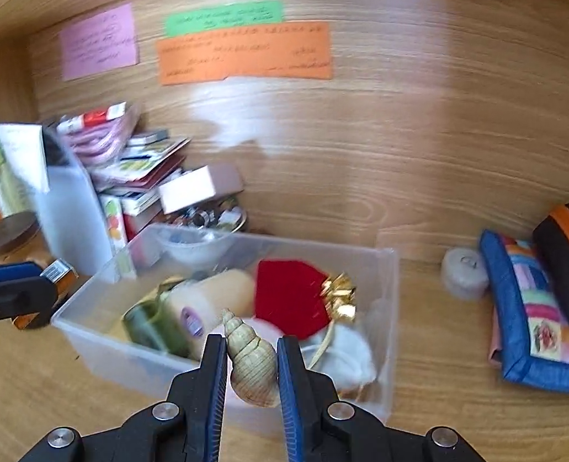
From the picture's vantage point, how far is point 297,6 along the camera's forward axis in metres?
0.301

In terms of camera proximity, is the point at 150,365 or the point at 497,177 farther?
the point at 497,177

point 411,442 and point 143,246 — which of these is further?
point 143,246

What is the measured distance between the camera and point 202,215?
0.381m

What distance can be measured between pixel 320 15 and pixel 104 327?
14.91 inches

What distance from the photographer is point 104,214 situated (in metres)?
0.353

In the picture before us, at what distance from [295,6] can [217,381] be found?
35.2 centimetres

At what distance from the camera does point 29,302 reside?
134 millimetres

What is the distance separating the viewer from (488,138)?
12.32 inches

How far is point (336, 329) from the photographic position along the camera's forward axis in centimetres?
24.4

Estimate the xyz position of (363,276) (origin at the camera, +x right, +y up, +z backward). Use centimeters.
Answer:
(7.4, -4.1, -30.9)

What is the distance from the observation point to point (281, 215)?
42.9 cm

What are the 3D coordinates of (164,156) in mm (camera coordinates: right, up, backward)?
(-134, 87, -363)

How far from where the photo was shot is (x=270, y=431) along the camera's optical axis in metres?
0.214

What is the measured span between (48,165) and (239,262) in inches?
10.01

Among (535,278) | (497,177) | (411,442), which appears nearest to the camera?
(411,442)

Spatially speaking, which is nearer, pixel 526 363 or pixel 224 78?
pixel 526 363

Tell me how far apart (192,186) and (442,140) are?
0.906 feet

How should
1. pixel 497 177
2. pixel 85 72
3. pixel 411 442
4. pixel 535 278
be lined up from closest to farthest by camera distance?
pixel 411 442
pixel 535 278
pixel 497 177
pixel 85 72

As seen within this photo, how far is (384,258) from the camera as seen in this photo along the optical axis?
0.294 meters

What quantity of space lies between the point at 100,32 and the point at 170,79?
0.447 feet

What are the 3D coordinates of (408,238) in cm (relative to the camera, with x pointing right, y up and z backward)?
(15.1, -0.7, -39.7)

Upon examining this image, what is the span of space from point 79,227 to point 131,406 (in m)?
0.236
